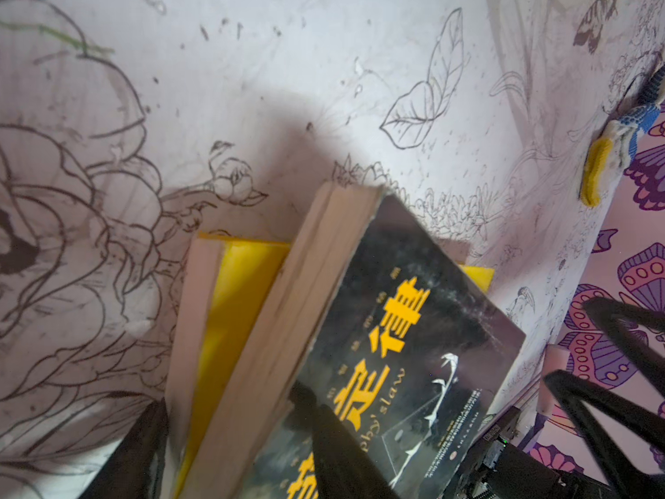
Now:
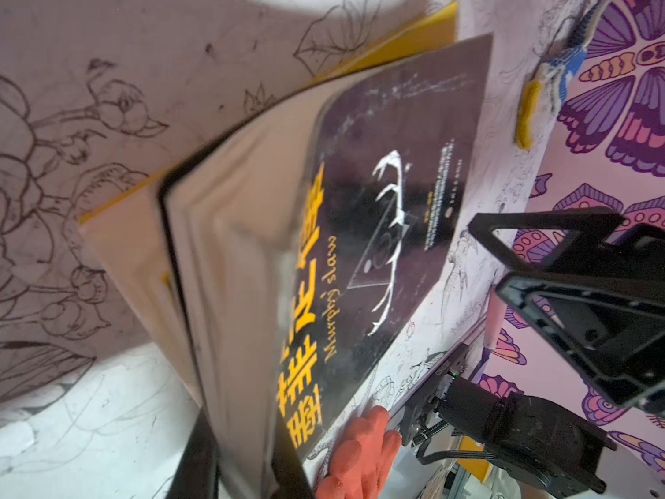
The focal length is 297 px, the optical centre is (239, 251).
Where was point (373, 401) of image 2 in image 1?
hidden
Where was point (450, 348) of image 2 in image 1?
[499, 411]
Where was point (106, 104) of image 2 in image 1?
[221, 178]
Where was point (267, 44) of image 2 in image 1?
[357, 120]
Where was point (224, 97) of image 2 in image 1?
[316, 169]
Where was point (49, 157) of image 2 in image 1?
[169, 226]
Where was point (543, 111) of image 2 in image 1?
[611, 168]
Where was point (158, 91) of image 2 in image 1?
[264, 165]
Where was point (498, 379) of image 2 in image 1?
[552, 449]
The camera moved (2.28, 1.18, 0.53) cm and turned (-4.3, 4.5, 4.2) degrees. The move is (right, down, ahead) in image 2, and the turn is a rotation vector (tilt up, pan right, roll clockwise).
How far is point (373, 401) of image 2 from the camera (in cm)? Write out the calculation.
In image 1: hidden, so can't triangulate
Depth by eye ≈ 29.2 cm
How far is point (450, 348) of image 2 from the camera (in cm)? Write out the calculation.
In image 1: (499, 411)
Lens distortion: small, but non-square pixels can throw off triangulation
Depth by eye ≈ 44.3 cm
